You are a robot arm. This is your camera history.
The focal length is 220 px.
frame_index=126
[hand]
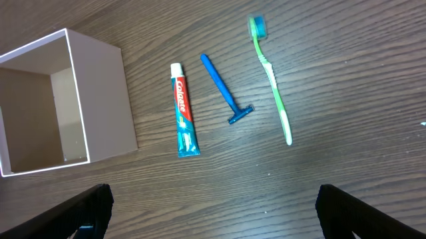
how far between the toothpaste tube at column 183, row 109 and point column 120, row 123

That's roughly 11 centimeters.

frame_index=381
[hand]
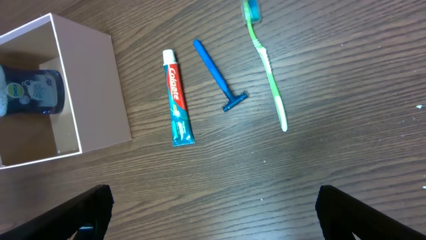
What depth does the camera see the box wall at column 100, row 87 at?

It's roughly 33 centimeters from the lens.

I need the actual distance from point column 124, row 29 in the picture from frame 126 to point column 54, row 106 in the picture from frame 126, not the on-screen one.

approx 22 centimeters

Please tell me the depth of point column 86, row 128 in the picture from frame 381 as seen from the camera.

Maybe 29 centimeters.

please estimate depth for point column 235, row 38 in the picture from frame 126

32 centimeters or so.

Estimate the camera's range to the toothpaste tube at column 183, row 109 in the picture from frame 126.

Roughly 33 centimeters from the viewpoint.

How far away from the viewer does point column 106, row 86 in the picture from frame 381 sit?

Approximately 34 centimeters.

